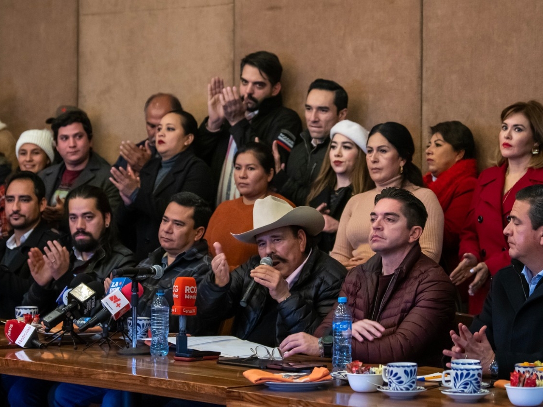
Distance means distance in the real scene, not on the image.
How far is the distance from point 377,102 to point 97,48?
11.6 feet

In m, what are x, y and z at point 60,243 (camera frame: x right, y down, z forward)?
(-1.32, 0.25, 10.20)

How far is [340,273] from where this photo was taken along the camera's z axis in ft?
24.5

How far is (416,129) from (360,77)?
66 centimetres

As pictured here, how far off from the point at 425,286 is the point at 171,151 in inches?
170

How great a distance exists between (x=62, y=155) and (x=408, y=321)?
5.86 meters

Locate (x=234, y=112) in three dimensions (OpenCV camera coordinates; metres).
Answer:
(-0.23, -0.57, 10.25)

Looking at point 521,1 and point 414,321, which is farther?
point 521,1

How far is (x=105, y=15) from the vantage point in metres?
13.2

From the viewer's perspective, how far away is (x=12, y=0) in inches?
562

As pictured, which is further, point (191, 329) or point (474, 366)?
point (191, 329)

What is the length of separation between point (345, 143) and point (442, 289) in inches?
118

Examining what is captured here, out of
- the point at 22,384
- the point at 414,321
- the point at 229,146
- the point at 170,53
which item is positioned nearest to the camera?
the point at 414,321

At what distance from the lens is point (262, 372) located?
16.5 feet

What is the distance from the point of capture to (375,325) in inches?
235

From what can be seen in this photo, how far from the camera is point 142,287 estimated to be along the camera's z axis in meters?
7.40

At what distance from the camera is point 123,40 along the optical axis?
1305 cm

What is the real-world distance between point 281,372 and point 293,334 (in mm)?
837

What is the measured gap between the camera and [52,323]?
648 cm

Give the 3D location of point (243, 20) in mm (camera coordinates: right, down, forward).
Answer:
(-207, -1335, 11826)

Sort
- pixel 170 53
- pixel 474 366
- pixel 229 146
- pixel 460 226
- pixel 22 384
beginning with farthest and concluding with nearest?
pixel 170 53 → pixel 229 146 → pixel 460 226 → pixel 22 384 → pixel 474 366

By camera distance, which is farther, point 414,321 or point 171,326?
point 171,326

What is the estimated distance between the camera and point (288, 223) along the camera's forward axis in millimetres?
7611
